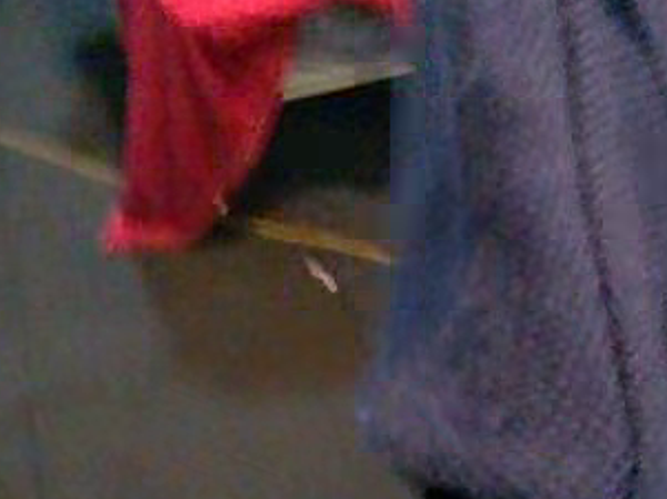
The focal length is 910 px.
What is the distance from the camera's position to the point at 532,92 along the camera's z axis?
7.0 cm

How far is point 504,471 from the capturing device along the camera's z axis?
0.217 ft

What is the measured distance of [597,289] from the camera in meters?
0.07

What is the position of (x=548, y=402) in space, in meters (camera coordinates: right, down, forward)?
(0.016, 0.011, 0.065)

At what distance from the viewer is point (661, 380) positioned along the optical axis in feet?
0.22

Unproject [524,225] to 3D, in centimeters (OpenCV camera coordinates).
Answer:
(1.4, -0.2, 6.7)

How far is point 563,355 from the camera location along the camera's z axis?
0.213ft

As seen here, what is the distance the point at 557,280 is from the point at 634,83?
1.9cm

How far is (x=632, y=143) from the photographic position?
0.236 ft

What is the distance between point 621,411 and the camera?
0.07 meters

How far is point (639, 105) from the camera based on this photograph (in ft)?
0.24

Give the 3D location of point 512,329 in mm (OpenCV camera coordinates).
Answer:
(13, 6, 66)

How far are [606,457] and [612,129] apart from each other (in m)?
0.03

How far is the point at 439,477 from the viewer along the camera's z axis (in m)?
0.07
